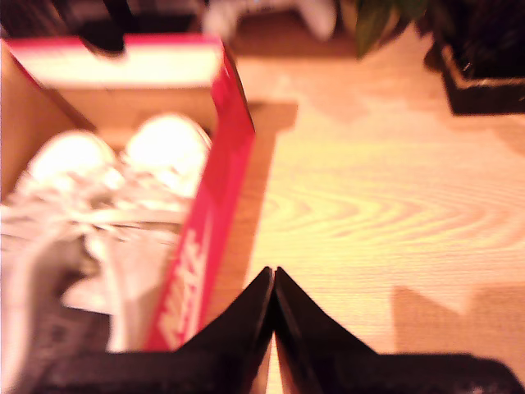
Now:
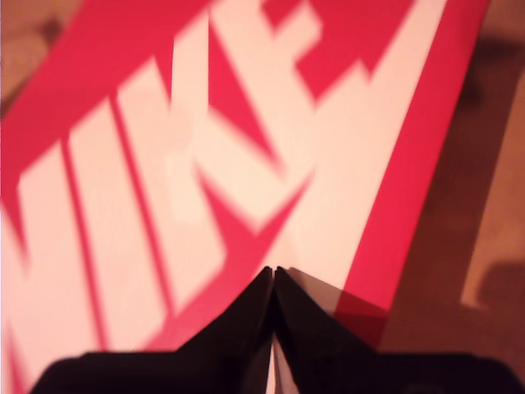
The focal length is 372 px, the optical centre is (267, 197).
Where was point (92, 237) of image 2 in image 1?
out of view
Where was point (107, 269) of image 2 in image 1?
out of view
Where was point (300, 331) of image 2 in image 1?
on the gripper
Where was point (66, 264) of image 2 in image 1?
out of view
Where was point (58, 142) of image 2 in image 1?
out of view
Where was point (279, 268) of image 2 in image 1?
on the gripper
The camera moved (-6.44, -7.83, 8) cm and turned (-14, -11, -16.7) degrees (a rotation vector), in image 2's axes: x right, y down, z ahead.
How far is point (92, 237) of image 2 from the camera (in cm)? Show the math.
In image 1: out of view, so can't triangulate
Depth ≈ 17.0 cm
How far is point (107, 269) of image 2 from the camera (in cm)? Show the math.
In image 1: out of view, so can't triangulate
Depth ≈ 16.4 cm
